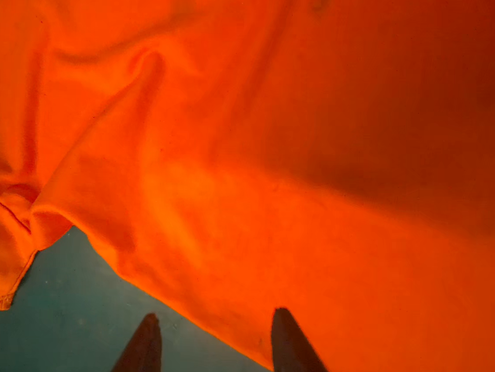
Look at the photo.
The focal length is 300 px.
How much more forward travel do the fingers need to be level with the orange t-shirt @ (318, 111)? A rough figure will do. Reply in plain English. Looks like 0.08 metres.
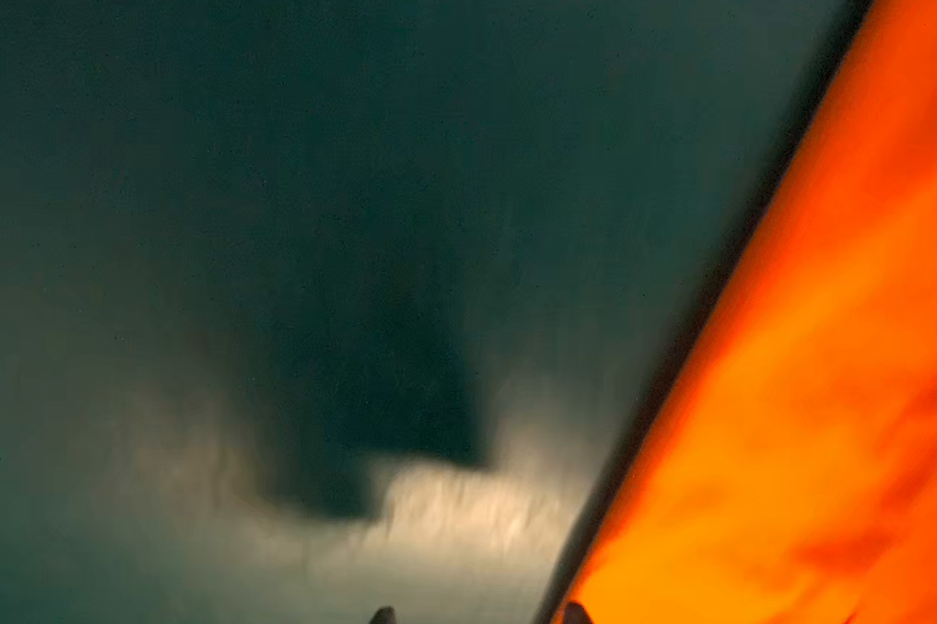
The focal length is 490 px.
How much more forward travel do the fingers need to be level with the orange cloth @ (888, 549)? A rough figure will do. Reply in plain English. Looks like 0.05 metres.
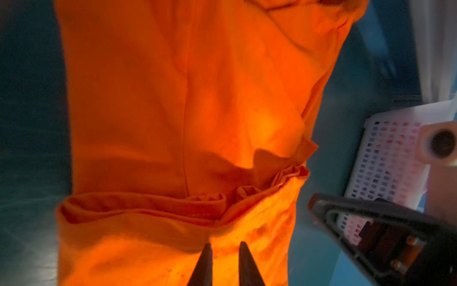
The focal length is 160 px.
How much more forward travel do the fingers need to be level with the orange cloth @ (197, 80)? A rough figure will do. Reply in plain English. Looks like 0.04 metres.
